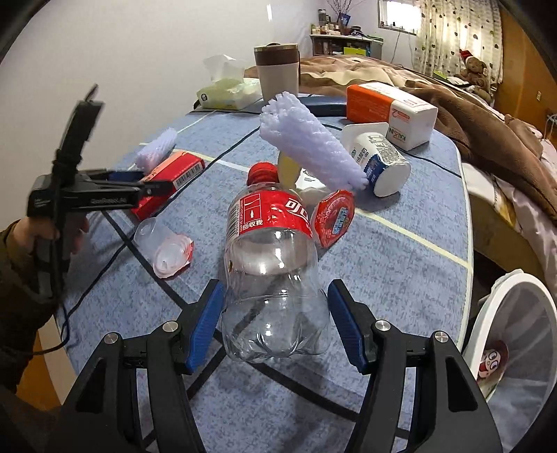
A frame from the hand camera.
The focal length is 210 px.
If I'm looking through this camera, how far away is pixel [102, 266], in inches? 7.2 inches
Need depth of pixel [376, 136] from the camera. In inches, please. 7.3 inches
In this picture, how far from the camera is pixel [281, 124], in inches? 5.2 inches
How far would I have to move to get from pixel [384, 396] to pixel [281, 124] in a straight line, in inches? 6.0 inches
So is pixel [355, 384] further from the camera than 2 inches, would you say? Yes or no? Yes
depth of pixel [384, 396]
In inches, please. 1.7 inches
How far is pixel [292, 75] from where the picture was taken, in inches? 12.8 inches
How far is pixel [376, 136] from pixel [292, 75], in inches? 9.9 inches
